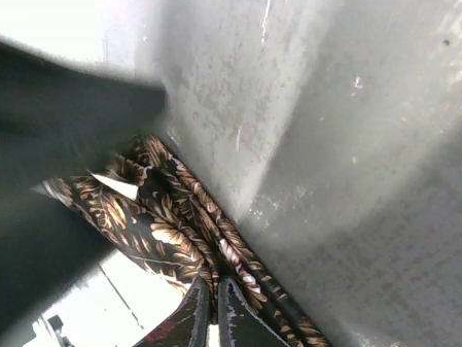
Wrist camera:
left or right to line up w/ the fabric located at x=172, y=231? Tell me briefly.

Hmm, left.

